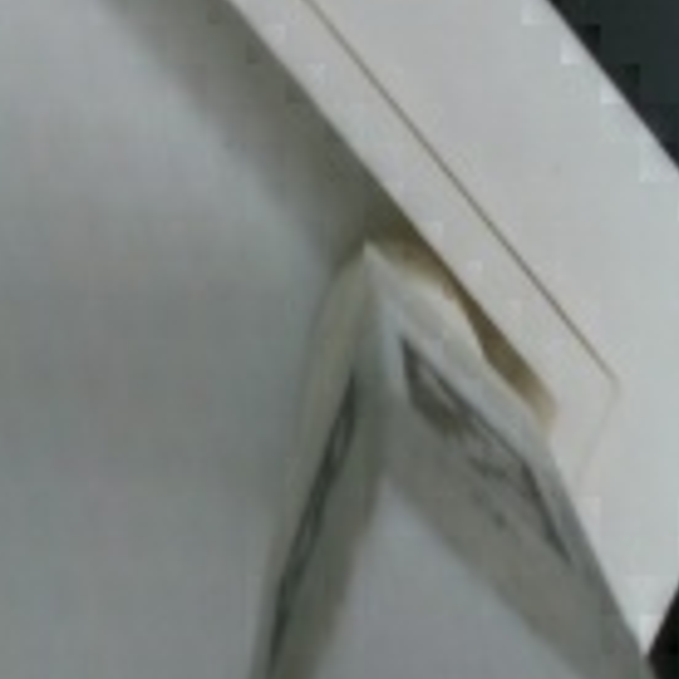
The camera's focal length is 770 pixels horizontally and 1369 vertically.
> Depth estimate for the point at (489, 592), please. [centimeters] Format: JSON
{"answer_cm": 6.0}
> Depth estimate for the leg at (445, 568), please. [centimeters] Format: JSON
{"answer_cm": 6.0}
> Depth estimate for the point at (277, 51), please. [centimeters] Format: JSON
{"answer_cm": 12.2}
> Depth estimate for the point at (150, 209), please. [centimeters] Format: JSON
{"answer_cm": 15.2}
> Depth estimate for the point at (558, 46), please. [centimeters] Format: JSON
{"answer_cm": 11.9}
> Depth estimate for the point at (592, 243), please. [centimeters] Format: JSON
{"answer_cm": 12.2}
